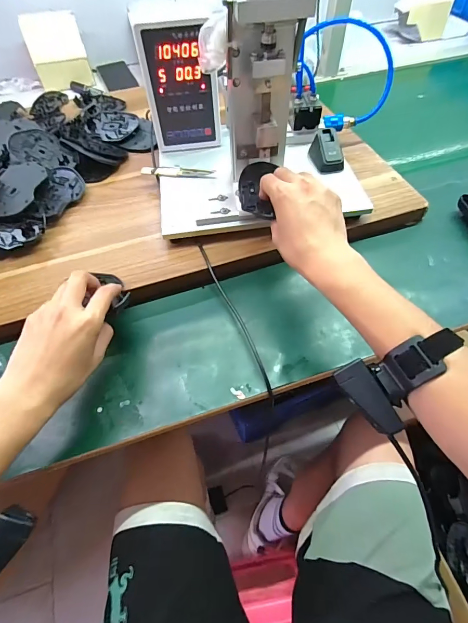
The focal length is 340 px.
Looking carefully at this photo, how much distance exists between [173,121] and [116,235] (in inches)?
8.40

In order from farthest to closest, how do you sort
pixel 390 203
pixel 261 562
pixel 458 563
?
pixel 261 562 > pixel 458 563 > pixel 390 203

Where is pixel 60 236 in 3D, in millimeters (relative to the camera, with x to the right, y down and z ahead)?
(-261, -112, 516)

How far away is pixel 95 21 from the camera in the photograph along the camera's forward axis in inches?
41.26

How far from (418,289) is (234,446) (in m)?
0.796

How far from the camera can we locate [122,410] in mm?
392

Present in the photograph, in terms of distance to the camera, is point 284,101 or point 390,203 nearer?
point 284,101

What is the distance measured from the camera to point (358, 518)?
18.28 inches

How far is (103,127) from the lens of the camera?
659 mm

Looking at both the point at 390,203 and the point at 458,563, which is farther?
the point at 458,563

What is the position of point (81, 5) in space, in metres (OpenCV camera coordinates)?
(-0.450, -0.906, 1.015)

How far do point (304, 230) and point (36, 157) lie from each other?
1.663ft

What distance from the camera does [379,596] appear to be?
16.30 inches

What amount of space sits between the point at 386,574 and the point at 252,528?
51.4 centimetres

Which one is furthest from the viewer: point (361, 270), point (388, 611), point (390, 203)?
point (390, 203)

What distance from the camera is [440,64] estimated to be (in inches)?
40.59

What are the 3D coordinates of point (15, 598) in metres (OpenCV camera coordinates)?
(-0.550, 0.722, 0.861)

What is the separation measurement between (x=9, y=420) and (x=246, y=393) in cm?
23.1

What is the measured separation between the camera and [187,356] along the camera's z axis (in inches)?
16.92

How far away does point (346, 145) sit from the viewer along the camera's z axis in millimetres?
636

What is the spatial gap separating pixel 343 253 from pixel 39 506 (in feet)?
3.425

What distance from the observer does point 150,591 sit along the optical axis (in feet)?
1.293
